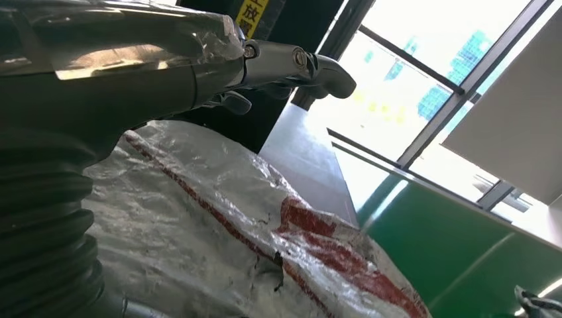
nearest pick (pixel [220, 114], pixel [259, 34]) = pixel [259, 34]
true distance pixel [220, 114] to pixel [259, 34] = 10.5 cm
